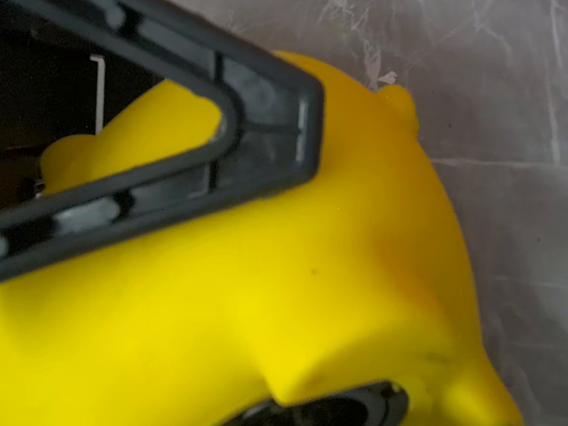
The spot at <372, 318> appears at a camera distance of 71 mm.
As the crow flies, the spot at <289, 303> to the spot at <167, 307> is 20 mm.
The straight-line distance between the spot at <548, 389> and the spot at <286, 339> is 88 mm.
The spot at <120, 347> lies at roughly 79 mm from the camera.
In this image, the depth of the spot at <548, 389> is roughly 123 mm.
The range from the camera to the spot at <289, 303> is 73 mm.
